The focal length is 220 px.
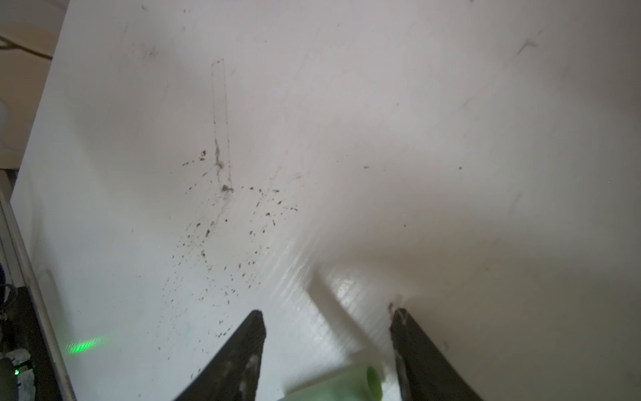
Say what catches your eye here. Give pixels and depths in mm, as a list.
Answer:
- mint pen cap (333, 385): 104 mm

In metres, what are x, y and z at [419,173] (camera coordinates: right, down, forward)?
(0.039, -0.008, 0.095)

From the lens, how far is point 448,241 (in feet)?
0.297

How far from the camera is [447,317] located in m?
0.090

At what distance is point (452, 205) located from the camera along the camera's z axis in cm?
9.0

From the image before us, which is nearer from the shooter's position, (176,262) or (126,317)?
(176,262)

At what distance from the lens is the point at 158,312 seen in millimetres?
166

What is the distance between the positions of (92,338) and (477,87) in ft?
1.110

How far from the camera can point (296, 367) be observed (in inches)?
4.63

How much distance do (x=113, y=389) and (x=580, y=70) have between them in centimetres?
34.6

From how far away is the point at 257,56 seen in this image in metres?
0.136

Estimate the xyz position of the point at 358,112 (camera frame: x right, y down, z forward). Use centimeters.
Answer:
(1.4, -3.7, 10.7)

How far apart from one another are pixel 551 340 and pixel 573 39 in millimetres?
98

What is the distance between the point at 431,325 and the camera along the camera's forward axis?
0.092 metres

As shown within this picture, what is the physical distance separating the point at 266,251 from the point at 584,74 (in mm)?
149

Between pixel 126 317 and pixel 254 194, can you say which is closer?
pixel 254 194

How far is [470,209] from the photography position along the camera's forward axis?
88 mm
